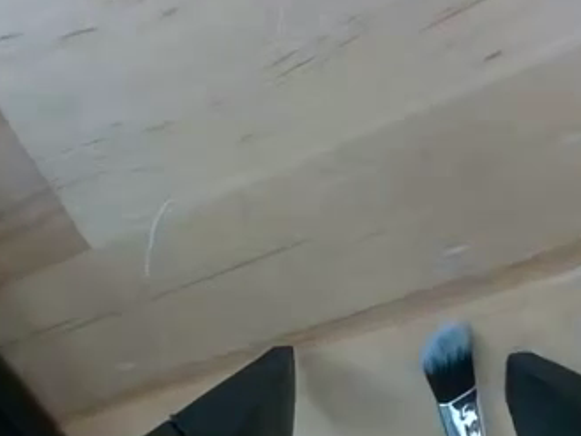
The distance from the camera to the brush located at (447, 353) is 0.105 metres.
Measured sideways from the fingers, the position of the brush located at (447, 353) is 0.007 metres right.
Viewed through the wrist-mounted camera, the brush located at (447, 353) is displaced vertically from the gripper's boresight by 0.006 metres up.
